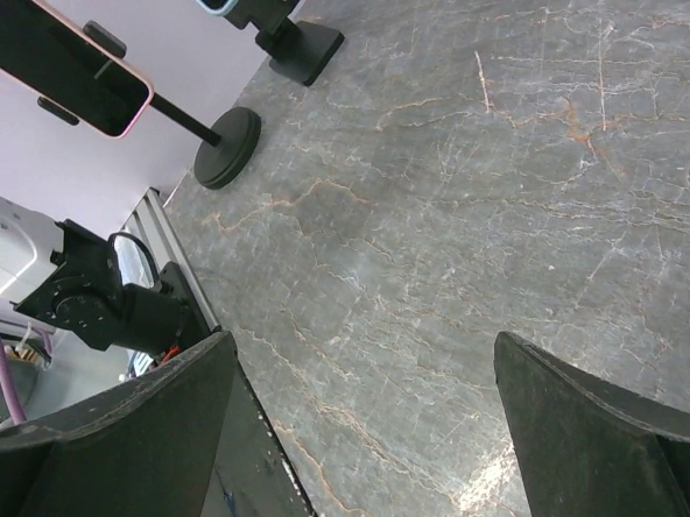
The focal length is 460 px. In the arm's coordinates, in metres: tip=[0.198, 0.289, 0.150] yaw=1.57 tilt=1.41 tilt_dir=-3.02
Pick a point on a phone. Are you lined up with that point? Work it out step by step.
Phone: pixel (48, 52)
Where the gripper would land if lowered vertically: (516, 416)
Error right in the picture ≈ -0.292 m
Error up in the picture ≈ 0.316 m
Picture right, in the arm's axes = (cos(yaw), sin(yaw)) = (cos(1.57), sin(1.57)) = (0.001, 1.000)
Picture up, in the arm's axes = (-sin(yaw), cos(yaw)) = (-1.000, 0.001)
Move = error right * picture right + error up * picture up = -0.292 * (0.001, 1.000) + 0.316 * (-1.000, 0.001) = (-0.316, -0.292) m
Target = tip + move = (0.198, 0.289) + (-0.316, -0.292) = (-0.118, -0.003) m
Distance to move = sqrt((-0.316)^2 + (-0.292)^2) = 0.430 m
Lined up (within 0.02 m)? 0.430 >= 0.02, so no
